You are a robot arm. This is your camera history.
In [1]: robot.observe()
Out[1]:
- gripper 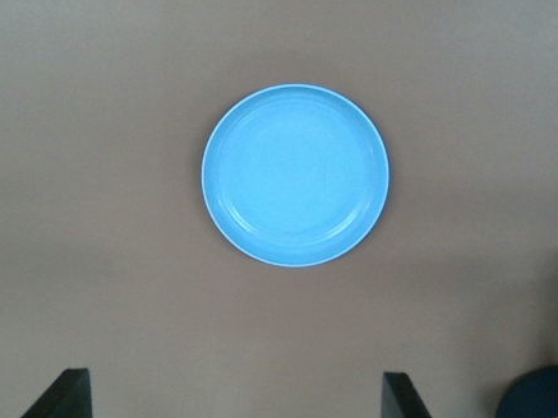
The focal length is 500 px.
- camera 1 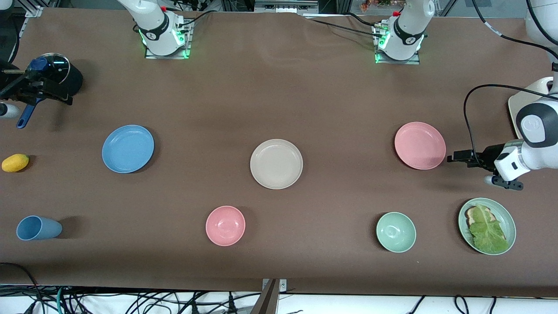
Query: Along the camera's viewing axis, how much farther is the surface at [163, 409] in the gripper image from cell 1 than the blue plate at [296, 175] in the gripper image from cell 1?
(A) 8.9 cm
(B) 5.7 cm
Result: (A) 8.9 cm
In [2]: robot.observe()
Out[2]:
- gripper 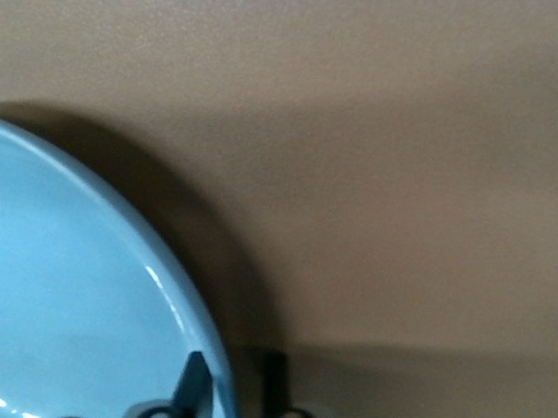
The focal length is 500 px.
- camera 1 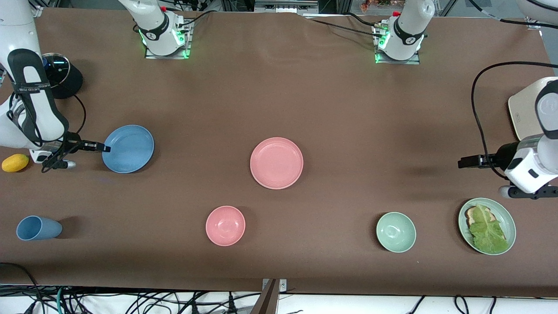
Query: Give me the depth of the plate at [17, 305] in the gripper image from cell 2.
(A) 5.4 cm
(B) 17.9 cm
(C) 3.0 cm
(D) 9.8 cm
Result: (B) 17.9 cm
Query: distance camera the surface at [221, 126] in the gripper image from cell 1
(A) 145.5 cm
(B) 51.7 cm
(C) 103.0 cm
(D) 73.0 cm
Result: (B) 51.7 cm
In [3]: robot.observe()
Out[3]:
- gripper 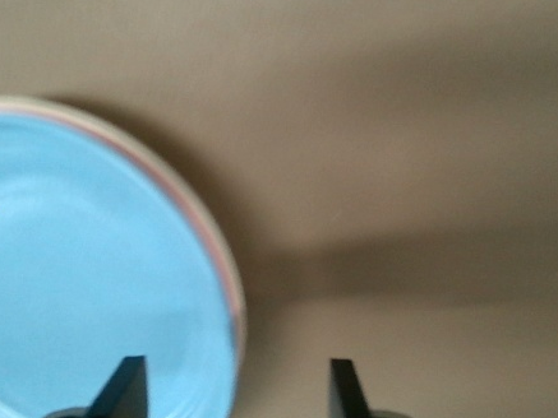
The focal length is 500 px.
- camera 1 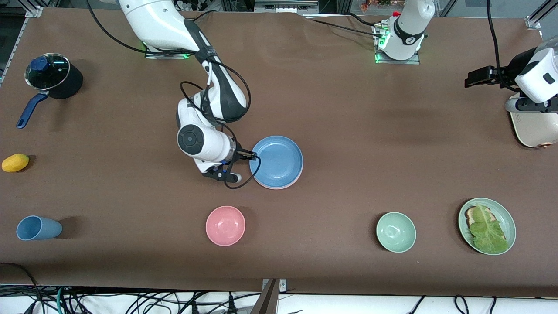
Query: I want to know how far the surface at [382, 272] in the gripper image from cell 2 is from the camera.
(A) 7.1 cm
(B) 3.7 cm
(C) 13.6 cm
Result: (C) 13.6 cm
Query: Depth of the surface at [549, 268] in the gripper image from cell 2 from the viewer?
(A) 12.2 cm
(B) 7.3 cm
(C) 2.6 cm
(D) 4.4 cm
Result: (A) 12.2 cm
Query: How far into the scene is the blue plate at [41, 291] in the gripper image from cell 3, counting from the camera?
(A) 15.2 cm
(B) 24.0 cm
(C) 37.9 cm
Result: (B) 24.0 cm
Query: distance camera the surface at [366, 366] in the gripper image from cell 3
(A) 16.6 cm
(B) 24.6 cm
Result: (B) 24.6 cm
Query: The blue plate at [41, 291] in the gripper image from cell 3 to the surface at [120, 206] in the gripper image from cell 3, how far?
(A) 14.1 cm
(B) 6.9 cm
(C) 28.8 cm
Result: (B) 6.9 cm
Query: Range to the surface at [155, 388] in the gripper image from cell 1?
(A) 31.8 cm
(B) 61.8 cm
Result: (B) 61.8 cm
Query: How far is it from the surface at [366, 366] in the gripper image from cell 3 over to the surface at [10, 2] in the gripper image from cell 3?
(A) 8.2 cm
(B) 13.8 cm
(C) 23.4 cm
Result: (C) 23.4 cm
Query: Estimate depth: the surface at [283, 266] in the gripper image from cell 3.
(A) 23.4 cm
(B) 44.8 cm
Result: (A) 23.4 cm
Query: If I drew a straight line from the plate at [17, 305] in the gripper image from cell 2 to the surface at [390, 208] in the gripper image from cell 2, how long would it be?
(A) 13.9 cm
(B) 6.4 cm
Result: (A) 13.9 cm
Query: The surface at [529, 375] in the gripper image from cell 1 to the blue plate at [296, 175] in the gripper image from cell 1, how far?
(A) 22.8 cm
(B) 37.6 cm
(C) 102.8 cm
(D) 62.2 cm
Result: (B) 37.6 cm
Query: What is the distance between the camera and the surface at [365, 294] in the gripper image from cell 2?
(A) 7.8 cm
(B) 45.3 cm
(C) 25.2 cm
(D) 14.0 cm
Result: (D) 14.0 cm
